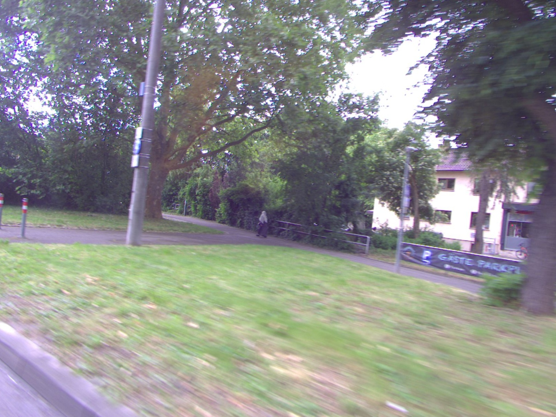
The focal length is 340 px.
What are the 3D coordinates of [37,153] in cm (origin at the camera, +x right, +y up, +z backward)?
(-1212, 266, -1812)

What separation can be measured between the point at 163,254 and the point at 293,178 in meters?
13.1

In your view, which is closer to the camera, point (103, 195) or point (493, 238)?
point (103, 195)

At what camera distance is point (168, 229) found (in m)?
16.7

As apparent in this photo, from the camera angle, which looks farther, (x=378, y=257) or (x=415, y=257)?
(x=378, y=257)

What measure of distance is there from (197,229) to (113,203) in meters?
5.26

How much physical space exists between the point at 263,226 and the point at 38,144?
488 inches

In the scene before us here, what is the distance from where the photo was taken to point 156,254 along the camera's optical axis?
27.2 feet

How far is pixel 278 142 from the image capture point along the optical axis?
23.4 meters

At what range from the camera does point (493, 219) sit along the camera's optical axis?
26916 millimetres

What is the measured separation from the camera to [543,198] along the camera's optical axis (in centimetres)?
672

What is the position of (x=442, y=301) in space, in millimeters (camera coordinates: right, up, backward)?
(3255, -1781, -6569)

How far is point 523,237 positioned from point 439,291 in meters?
21.7

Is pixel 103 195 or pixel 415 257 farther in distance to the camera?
pixel 103 195

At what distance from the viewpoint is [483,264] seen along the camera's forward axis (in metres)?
12.5

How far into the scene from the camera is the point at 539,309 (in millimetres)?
6615

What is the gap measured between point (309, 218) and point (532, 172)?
12931 mm

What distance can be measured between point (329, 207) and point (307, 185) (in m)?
1.83

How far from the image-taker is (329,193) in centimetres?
2088

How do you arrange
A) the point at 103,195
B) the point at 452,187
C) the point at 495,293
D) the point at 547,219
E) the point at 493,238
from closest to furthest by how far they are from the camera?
the point at 547,219 < the point at 495,293 < the point at 103,195 < the point at 493,238 < the point at 452,187

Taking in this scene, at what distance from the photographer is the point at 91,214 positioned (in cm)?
1677

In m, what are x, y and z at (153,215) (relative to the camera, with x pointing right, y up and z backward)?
(-6.82, -0.40, -19.30)

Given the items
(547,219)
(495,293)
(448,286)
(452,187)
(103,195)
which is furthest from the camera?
(452,187)
